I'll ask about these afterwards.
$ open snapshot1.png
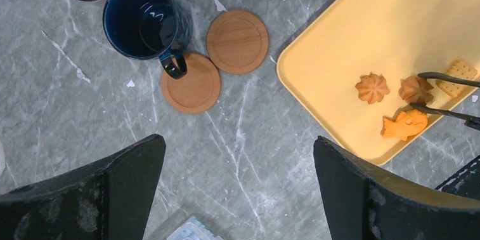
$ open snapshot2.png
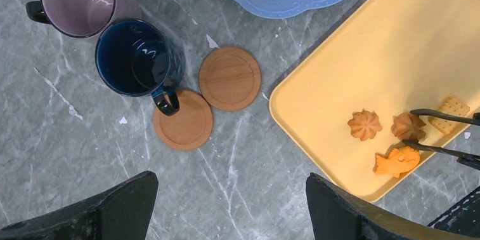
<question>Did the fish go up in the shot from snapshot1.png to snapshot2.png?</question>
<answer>no</answer>
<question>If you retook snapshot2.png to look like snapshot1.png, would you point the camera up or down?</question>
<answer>down</answer>
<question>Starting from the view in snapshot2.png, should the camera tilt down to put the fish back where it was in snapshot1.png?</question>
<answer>yes</answer>
